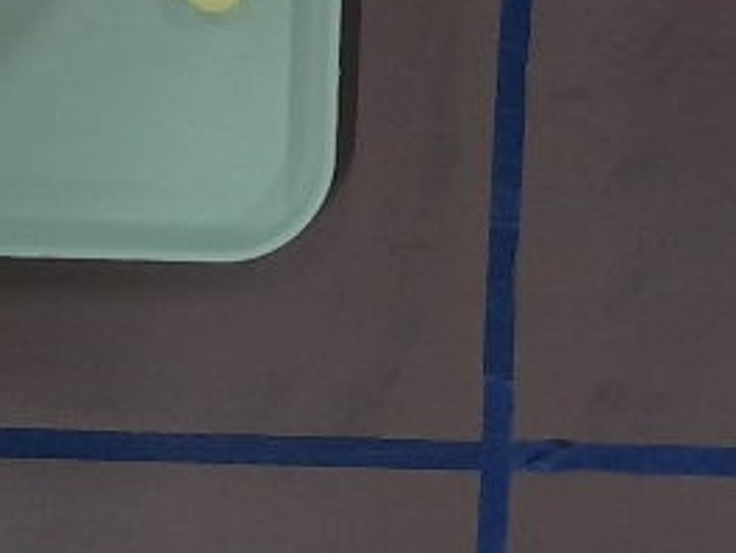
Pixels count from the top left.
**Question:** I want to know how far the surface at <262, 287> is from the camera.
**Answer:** 42.3 cm

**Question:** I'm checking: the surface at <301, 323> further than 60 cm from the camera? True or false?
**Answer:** false

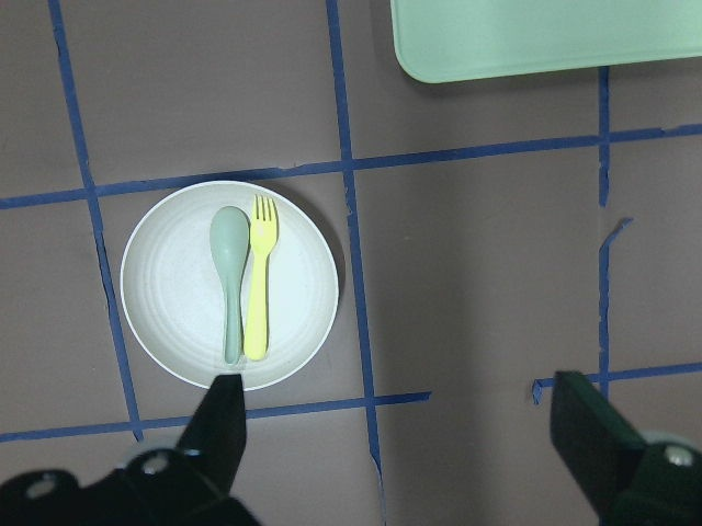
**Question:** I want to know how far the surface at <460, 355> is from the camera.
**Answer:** 52.2 cm

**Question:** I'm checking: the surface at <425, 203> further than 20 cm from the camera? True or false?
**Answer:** true

